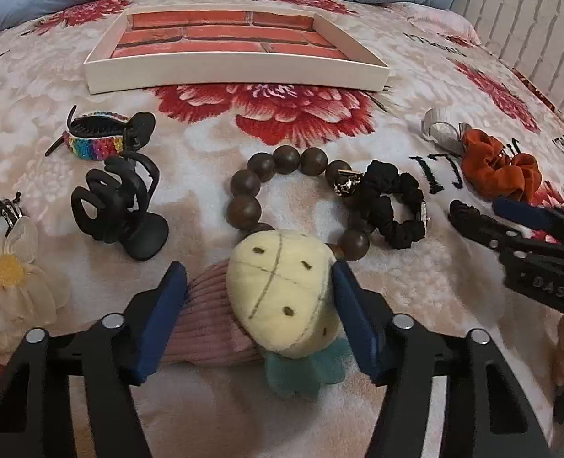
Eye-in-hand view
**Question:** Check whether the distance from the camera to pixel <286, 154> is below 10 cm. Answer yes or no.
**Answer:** no

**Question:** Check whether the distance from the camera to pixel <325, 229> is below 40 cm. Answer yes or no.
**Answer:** yes

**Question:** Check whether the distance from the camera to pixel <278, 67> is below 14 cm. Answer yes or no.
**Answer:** no

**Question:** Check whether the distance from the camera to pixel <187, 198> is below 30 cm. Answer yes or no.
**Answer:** yes

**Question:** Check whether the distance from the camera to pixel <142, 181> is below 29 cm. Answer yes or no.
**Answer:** yes

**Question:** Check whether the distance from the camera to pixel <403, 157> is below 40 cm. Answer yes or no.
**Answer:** yes

